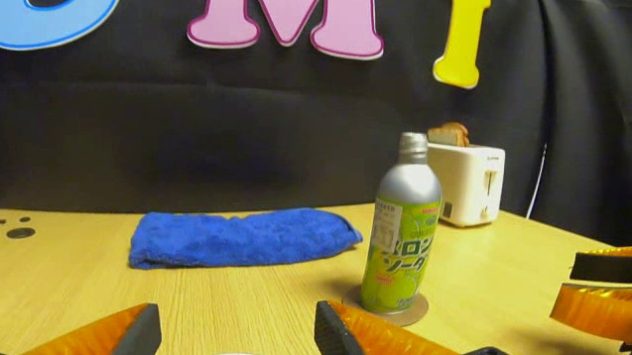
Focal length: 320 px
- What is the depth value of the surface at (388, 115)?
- 63.5 cm
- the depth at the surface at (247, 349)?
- 23.2 cm
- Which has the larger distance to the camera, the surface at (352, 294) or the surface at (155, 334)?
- the surface at (352, 294)
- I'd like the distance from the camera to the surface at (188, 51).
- 44.5 cm
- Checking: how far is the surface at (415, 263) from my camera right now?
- 28.4 cm
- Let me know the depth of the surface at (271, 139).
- 56.2 cm
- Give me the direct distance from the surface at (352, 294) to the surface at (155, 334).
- 26.4 cm
